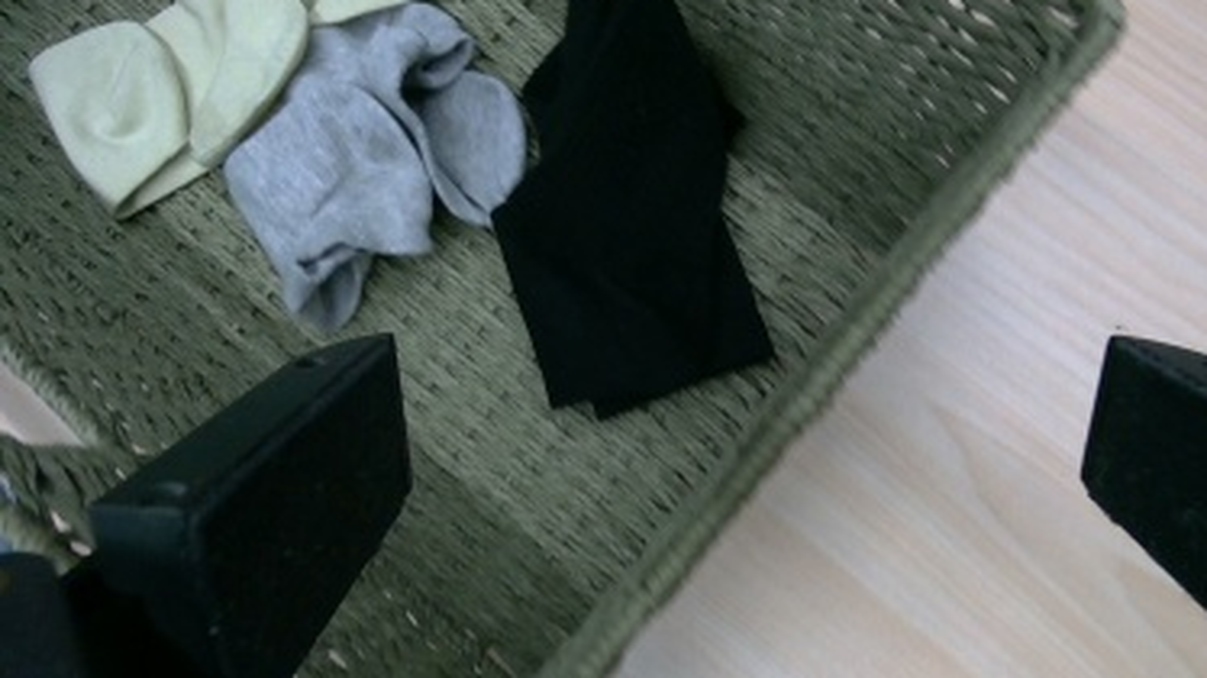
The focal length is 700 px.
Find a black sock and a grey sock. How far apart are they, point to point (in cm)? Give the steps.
Black sock: at (630, 217), depth ≈ 26.9 cm
Grey sock: at (363, 153), depth ≈ 26.8 cm
Difference across the image ≈ 10.6 cm
Depth difference = 26.9 - 26.8 = 0.1 cm
Total distance = √(difference across the image² + depth difference²) = √(10.6² + 0.1²) = 10.6 cm
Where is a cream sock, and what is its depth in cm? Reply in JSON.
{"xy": [195, 56], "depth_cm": 29.7}
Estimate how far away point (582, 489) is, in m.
0.268
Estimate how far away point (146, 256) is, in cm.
29.2
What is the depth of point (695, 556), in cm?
15.1
